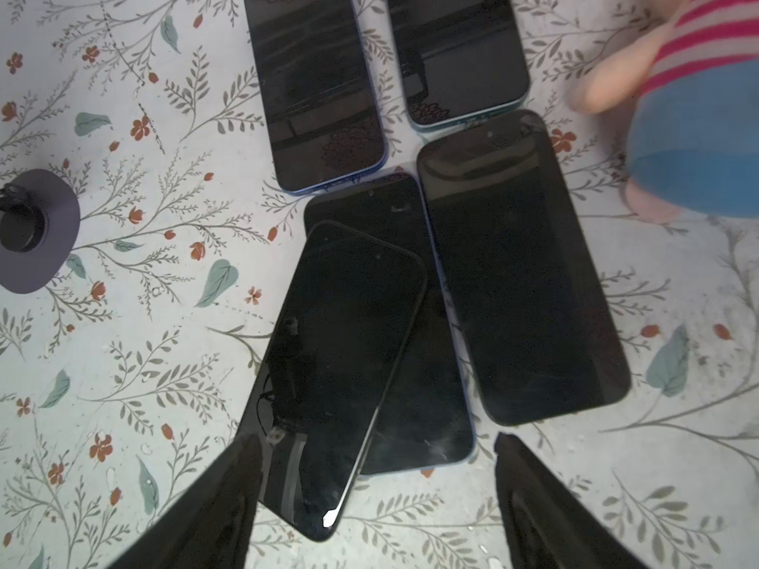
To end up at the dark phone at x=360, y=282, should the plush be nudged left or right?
left
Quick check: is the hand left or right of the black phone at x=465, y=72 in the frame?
left
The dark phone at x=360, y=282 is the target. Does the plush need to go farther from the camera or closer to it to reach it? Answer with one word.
farther
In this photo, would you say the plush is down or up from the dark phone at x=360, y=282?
up
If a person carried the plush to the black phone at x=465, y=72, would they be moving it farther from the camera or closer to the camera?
farther
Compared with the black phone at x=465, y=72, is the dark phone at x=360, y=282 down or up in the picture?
down
